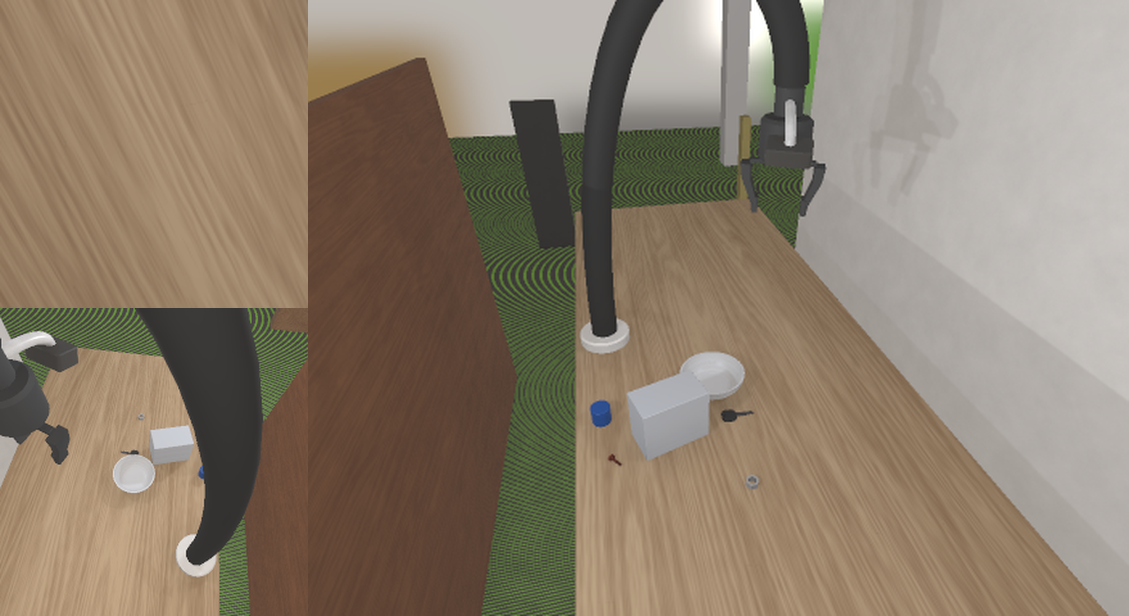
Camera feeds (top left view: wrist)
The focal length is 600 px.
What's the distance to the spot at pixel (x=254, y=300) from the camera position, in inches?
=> Estimated at 15.2 in.
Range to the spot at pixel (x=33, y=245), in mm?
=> Its depth is about 400 mm.
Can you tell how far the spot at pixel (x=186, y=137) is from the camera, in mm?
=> Depth: 373 mm.
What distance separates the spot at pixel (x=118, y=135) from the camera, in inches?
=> It's roughly 14.9 in from the lens.
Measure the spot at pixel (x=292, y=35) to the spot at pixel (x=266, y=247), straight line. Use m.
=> 0.132 m or so.
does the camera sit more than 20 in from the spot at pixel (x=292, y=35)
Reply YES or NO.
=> NO.
